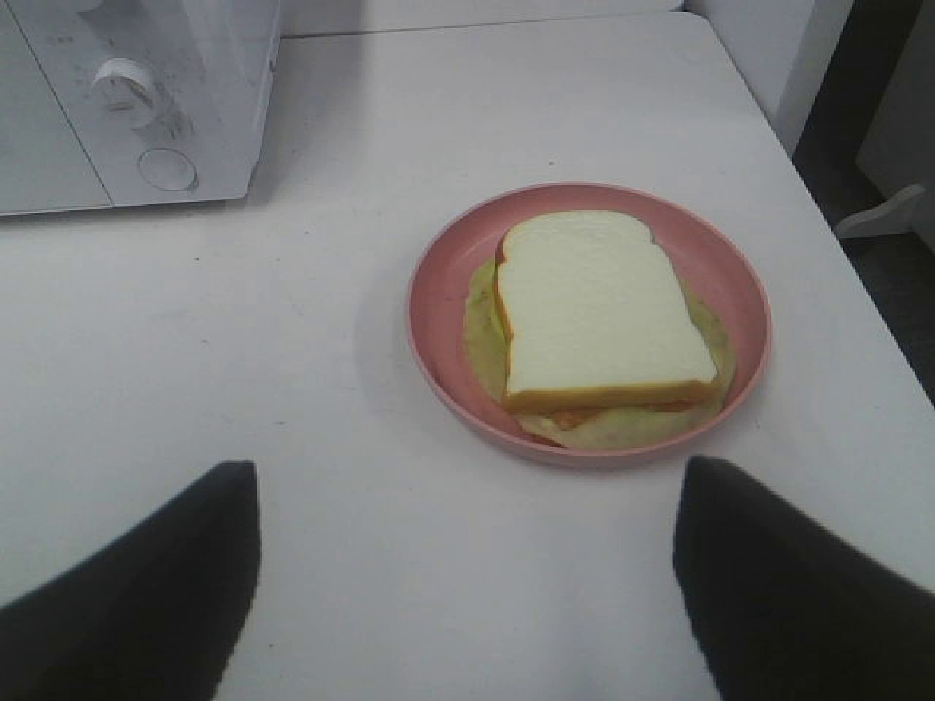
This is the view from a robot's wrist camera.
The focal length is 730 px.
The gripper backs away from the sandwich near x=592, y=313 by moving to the left.
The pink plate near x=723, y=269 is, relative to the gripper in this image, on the right.
